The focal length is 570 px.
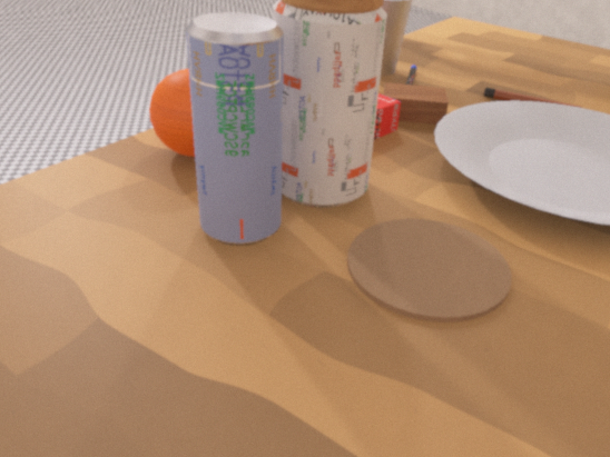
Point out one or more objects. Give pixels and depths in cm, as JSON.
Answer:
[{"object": "can", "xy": [237, 123], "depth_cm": 32.2}, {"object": "plate", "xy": [582, 164], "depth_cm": 48.6}, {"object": "jar", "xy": [328, 81], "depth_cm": 35.8}]

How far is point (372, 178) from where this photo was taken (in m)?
0.456

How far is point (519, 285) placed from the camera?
0.346 meters

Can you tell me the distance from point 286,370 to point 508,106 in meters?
0.388

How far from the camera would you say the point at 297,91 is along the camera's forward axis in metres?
0.368

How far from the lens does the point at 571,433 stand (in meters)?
0.256

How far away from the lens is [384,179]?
1.494 feet

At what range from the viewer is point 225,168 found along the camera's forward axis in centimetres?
33.8

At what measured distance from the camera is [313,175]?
1.296 ft

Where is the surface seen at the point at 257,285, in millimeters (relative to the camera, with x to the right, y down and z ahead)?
(-27, 33, 339)

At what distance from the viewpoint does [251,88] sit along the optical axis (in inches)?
12.31

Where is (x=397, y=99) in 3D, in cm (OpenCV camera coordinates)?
(9.0, -12.5, 54.7)
